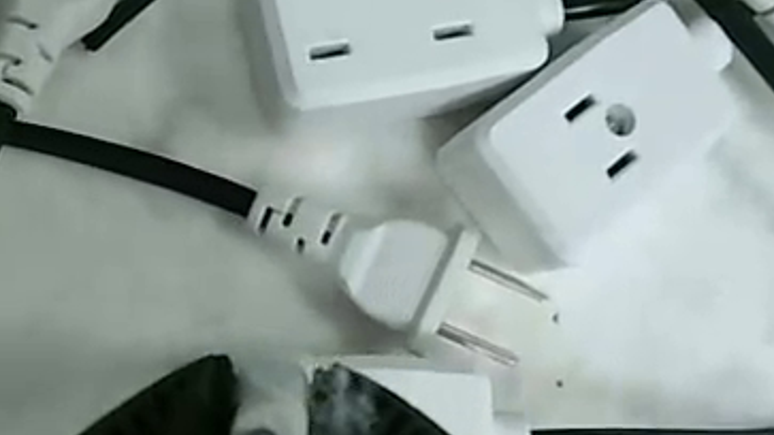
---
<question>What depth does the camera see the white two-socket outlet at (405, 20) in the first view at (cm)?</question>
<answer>16.7 cm</answer>
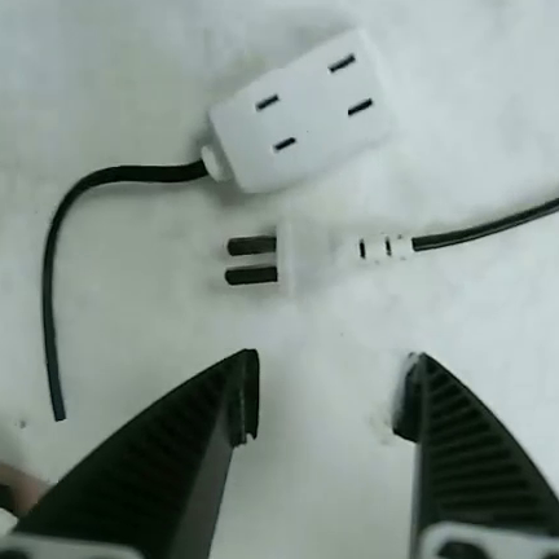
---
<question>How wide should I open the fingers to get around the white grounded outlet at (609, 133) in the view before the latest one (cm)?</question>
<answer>2.8 cm</answer>
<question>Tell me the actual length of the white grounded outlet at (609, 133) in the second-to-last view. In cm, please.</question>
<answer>5.2 cm</answer>
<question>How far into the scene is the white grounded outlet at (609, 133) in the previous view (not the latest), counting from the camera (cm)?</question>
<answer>17.5 cm</answer>
